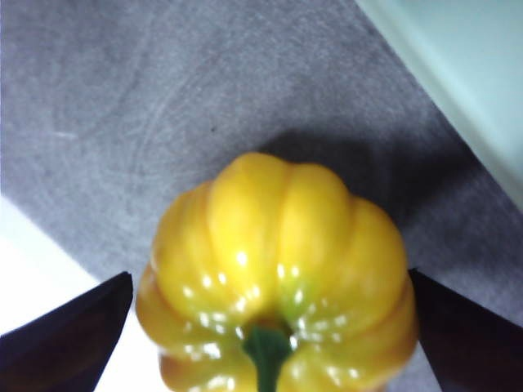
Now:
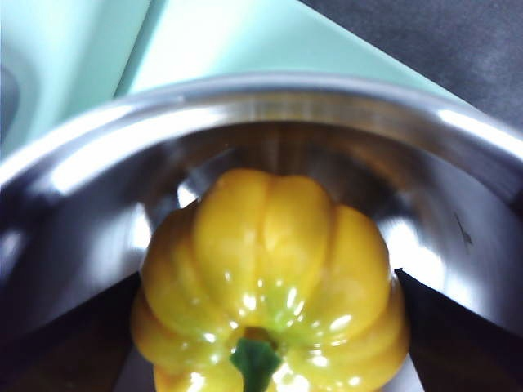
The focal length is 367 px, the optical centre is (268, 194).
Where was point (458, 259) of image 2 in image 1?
out of view
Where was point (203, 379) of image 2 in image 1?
moved
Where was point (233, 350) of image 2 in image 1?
moved
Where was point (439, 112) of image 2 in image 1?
out of view
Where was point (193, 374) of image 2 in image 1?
moved
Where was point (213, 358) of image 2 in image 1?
moved
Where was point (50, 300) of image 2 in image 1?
out of view
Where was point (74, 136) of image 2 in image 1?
out of view
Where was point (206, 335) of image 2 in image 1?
moved
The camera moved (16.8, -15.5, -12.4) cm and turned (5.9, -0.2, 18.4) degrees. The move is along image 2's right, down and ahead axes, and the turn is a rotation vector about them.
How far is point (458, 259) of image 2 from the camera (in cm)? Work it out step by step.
Match in image 1: out of view, so can't triangulate
Estimated depth ≈ 13.6 cm
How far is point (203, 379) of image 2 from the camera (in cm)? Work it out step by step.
Match in image 1: it moved, so can't triangulate
Estimated depth ≈ 9.1 cm
